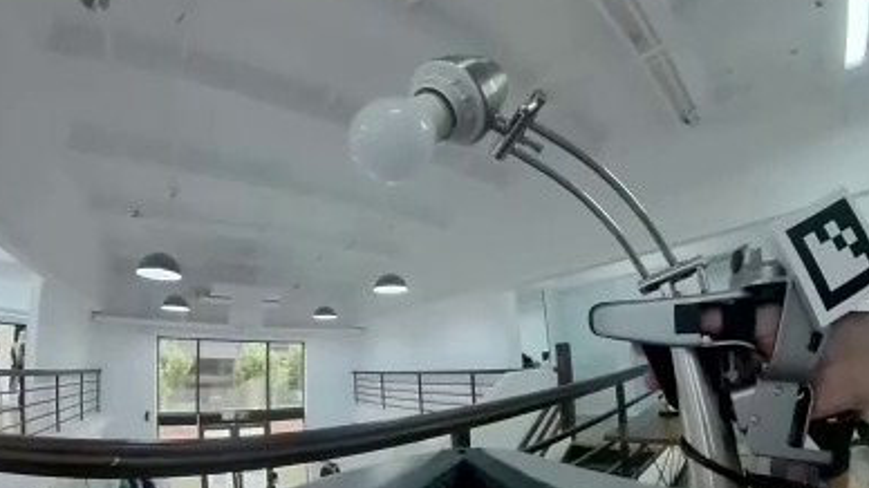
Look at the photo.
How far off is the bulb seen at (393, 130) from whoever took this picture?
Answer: 17.6 centimetres
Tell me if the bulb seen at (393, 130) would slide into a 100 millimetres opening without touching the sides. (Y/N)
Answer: Y
